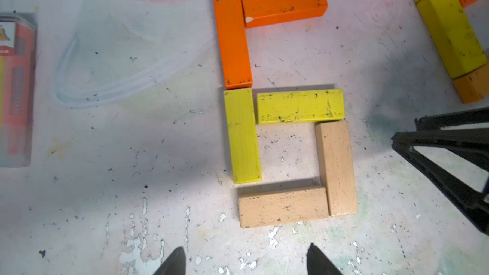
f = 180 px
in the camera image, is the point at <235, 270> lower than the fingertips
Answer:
Yes.
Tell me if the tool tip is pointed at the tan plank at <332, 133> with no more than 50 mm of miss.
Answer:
No.
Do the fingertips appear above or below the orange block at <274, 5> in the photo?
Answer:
Below.
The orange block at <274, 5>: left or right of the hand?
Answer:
Right.
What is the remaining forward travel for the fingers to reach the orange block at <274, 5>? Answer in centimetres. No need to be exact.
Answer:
17 cm.
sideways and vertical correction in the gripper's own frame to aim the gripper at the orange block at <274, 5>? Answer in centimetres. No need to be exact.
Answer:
3 cm to the right and 12 cm up.
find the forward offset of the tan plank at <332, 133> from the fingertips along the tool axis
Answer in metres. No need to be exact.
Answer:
0.11 m.
